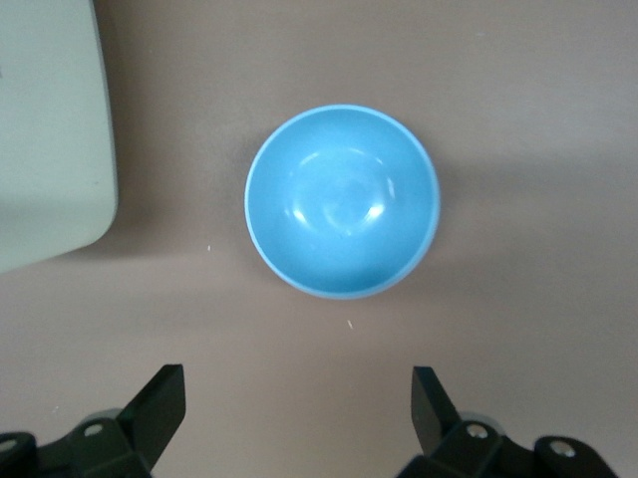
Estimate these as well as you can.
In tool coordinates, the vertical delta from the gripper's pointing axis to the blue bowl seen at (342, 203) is 8.1 cm up.
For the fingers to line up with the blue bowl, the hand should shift 2.6 cm to the right.
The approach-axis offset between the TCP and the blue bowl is 13.8 cm.
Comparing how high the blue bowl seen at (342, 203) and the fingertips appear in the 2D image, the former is higher.
